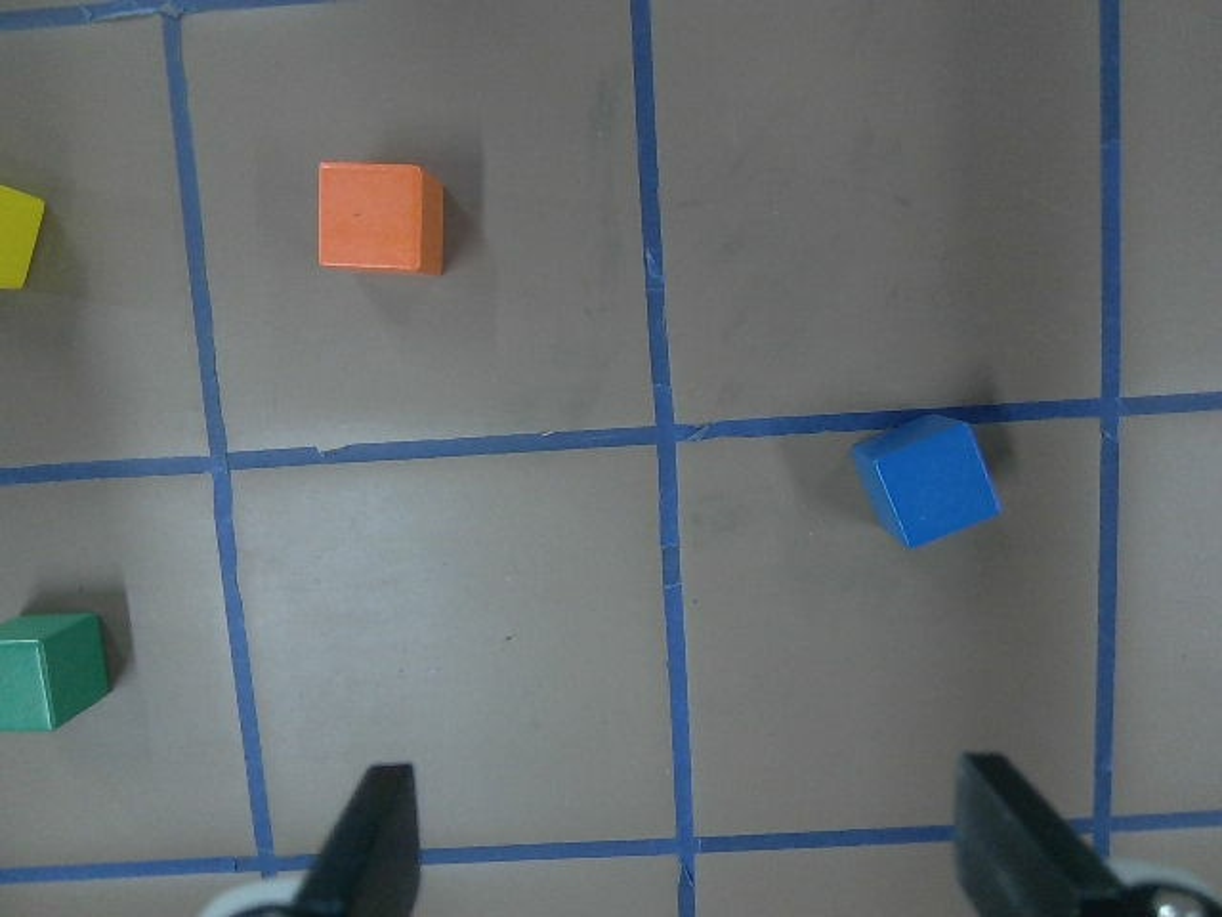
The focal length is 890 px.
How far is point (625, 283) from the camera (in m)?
0.470
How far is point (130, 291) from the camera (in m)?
0.476
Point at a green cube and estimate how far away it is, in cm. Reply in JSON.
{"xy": [52, 658], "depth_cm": 45.9}
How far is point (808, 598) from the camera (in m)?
0.490
